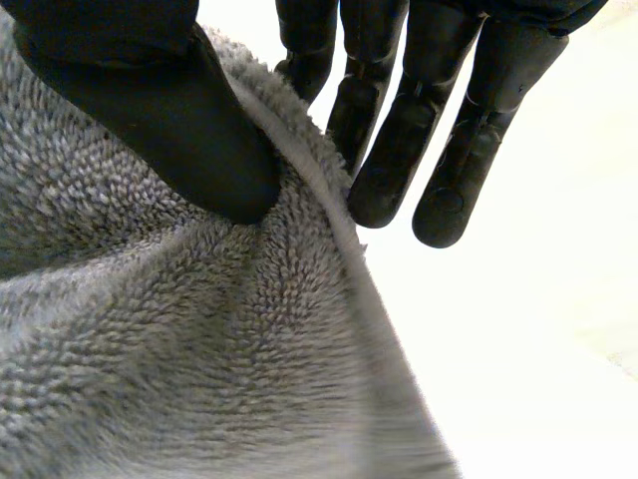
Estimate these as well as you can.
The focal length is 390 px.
the point at (533, 254) depth estimate: 56 centimetres.
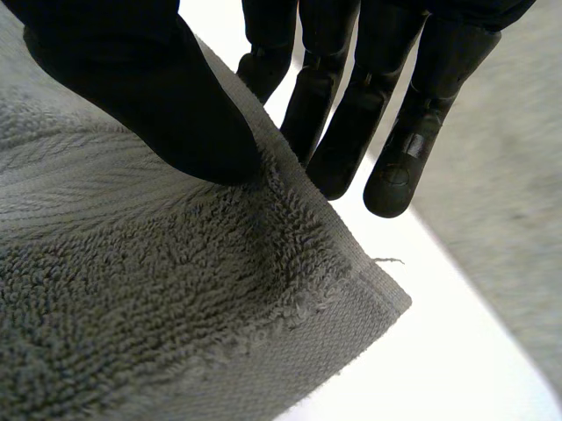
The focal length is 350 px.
the point at (451, 362) depth estimate: 38 centimetres.
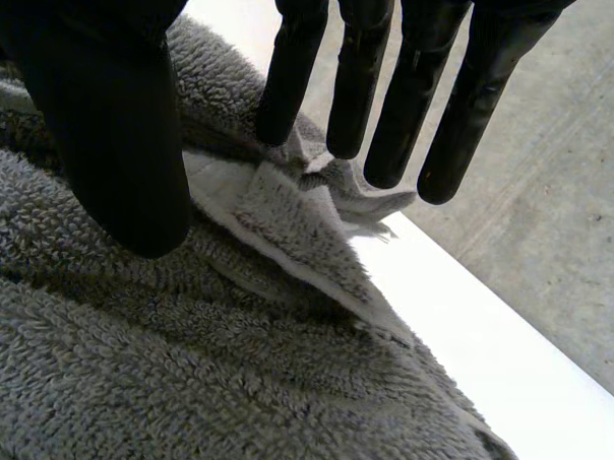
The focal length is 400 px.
the point at (543, 81) depth estimate: 54 centimetres.
